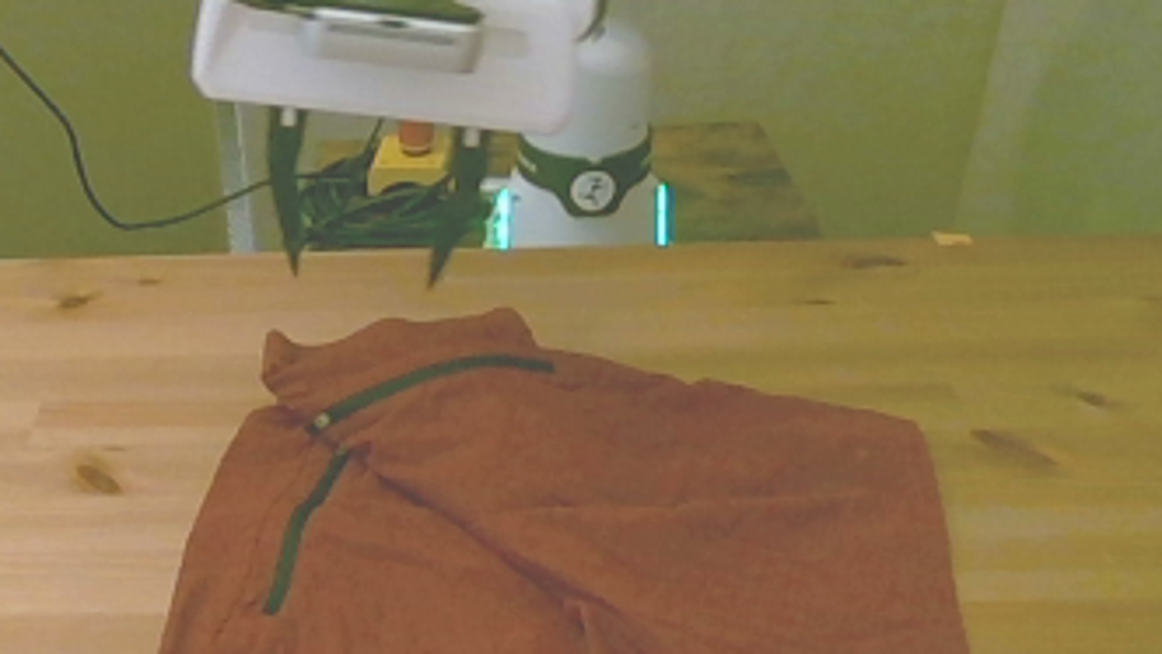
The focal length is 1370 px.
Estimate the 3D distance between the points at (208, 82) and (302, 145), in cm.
6.1
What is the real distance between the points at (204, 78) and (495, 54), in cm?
15.2
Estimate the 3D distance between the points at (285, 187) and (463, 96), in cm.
11.0
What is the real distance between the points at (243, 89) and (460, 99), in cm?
11.4
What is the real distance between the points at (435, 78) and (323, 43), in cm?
6.1
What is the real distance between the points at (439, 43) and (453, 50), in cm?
0.8
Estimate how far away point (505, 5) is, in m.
0.694
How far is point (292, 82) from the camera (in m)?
0.715
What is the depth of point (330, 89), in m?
0.716
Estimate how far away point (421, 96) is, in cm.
71.7
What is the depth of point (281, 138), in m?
0.737
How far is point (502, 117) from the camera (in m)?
0.722
